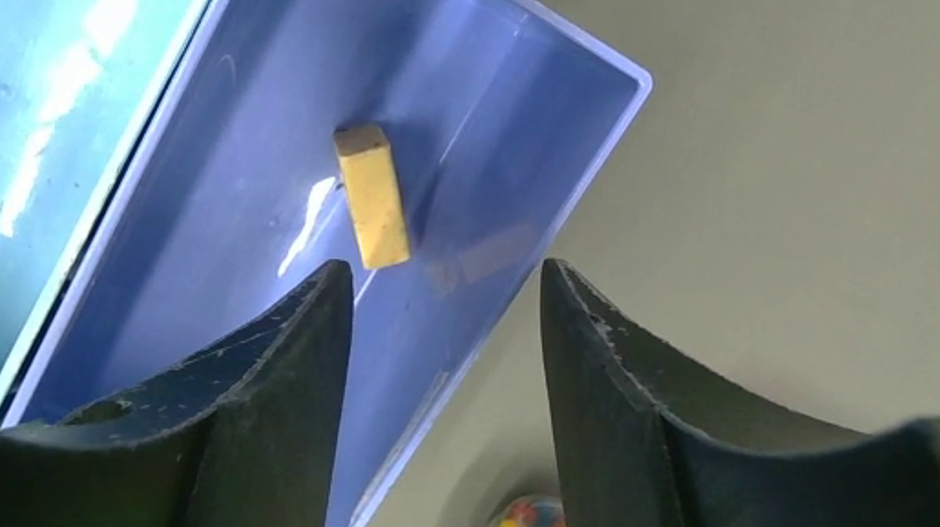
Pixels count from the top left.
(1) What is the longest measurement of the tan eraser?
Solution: 3.7 centimetres
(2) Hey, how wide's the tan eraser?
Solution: 1.3 centimetres
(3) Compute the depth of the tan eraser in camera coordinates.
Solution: 17.7 centimetres
